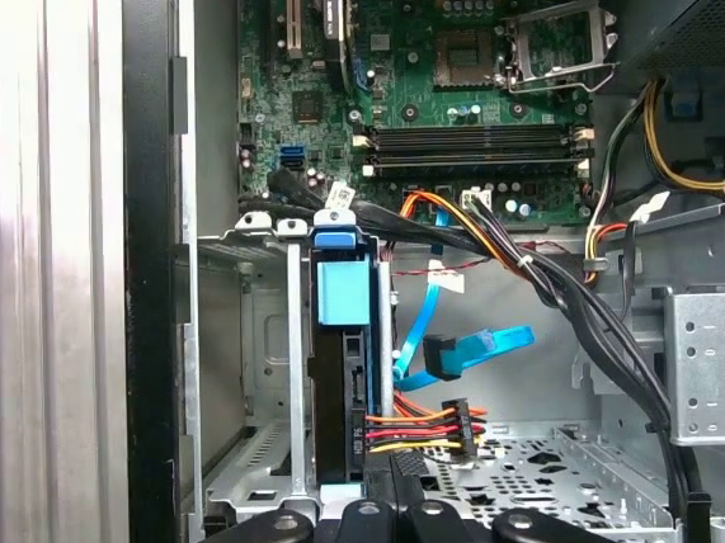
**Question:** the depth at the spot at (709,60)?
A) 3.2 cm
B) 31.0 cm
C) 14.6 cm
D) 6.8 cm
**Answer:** B

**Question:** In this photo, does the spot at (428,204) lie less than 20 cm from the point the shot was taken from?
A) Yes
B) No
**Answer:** B

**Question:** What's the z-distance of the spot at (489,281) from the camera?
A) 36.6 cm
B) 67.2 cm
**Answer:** A

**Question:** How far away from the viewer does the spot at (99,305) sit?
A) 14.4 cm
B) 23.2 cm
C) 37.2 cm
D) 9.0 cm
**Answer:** C

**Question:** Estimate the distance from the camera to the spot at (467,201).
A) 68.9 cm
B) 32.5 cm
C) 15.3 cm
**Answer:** B

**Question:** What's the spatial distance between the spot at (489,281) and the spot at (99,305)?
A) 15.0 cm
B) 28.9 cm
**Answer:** B

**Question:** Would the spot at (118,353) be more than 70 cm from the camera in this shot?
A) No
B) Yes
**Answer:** A

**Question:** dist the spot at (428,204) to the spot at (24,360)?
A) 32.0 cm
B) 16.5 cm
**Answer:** A

